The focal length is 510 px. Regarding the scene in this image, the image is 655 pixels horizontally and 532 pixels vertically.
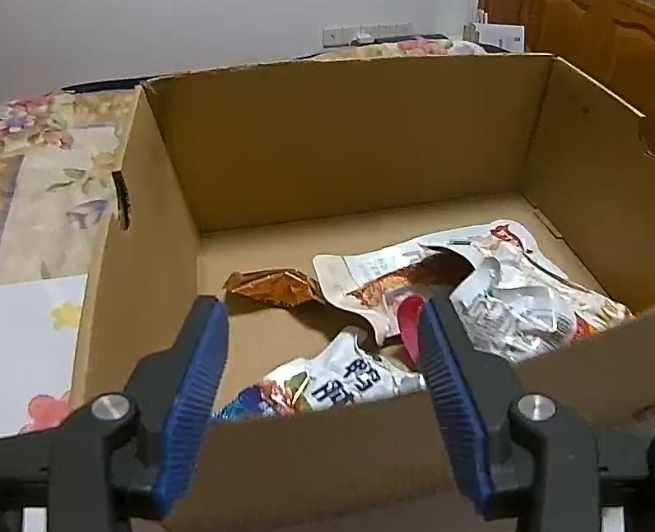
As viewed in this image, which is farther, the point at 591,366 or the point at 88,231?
the point at 88,231

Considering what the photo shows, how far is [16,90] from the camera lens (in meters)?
1.709

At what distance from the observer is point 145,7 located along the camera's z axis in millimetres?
1667

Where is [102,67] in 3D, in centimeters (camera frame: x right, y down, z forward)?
(-91.4, -77.1, 177.6)

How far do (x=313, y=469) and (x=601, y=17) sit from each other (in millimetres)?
1759

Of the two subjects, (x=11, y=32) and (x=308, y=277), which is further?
(x=11, y=32)

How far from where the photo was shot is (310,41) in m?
1.980

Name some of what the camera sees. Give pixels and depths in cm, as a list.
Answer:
- cardboard box [371, 145]: 34.9 cm

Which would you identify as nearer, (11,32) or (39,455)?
(39,455)

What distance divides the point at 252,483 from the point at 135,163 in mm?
162

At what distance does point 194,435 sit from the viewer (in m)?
0.089

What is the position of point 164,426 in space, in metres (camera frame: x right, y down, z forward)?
(-0.026, 0.027, 0.078)

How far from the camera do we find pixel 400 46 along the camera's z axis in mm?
1285

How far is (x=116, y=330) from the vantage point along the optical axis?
16.8 centimetres

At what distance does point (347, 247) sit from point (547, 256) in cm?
14.9

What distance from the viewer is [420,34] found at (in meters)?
2.093

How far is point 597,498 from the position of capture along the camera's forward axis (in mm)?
60

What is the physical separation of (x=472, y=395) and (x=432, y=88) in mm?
288
